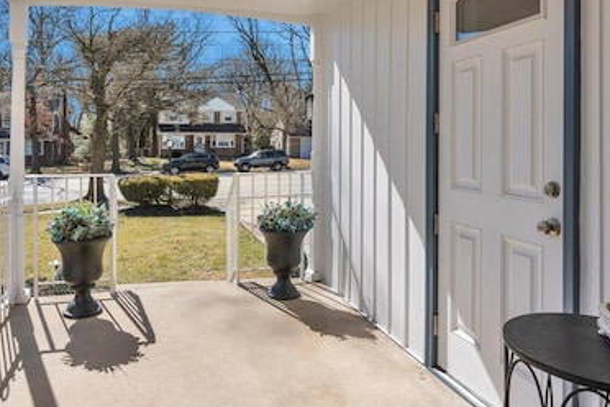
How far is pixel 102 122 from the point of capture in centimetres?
1012

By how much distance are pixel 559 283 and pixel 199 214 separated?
8163 millimetres

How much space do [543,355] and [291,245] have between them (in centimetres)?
278

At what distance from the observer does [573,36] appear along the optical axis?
1.83 m

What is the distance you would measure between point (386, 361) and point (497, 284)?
960 millimetres

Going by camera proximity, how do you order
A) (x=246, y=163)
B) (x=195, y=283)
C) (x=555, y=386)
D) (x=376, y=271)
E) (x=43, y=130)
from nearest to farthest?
(x=555, y=386), (x=376, y=271), (x=195, y=283), (x=43, y=130), (x=246, y=163)

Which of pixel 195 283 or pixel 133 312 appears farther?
pixel 195 283

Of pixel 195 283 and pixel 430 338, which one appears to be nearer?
pixel 430 338

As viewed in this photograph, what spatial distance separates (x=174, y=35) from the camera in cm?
1091

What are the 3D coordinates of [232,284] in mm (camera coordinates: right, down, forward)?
(-680, 727, 4517)

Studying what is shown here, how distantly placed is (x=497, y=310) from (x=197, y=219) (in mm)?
7171

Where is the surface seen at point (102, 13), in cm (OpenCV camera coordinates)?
(-445, -416, 996)

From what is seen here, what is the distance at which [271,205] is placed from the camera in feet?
14.1

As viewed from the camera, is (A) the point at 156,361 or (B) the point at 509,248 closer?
(B) the point at 509,248

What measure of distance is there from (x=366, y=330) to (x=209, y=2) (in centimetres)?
294

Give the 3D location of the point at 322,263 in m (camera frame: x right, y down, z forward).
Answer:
(0.15, 0.55, 4.70)

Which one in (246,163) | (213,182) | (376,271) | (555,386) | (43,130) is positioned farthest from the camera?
(246,163)

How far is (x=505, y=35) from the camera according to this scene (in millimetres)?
2203

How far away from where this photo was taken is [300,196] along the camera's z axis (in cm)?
480

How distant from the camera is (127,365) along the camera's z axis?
295 centimetres

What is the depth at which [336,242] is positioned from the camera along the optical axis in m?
4.31

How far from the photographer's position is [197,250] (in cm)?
649

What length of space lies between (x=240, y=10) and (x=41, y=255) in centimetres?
425
